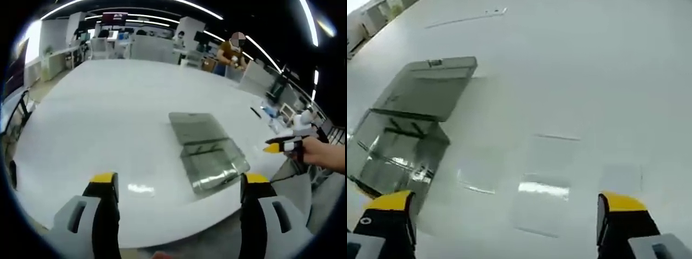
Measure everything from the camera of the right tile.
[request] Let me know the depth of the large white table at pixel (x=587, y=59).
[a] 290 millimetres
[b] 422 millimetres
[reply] a
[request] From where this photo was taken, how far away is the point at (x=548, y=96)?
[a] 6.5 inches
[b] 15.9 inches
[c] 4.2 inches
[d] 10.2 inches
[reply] d
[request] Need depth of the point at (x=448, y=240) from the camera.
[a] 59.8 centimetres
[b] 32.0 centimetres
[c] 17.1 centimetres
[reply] c
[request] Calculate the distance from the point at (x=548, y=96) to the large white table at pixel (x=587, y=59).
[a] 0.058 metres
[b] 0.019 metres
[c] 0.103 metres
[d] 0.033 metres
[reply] c
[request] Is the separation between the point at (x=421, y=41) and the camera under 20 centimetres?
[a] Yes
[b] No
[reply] b
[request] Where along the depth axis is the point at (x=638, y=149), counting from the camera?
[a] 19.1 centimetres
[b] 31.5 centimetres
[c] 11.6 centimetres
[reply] a
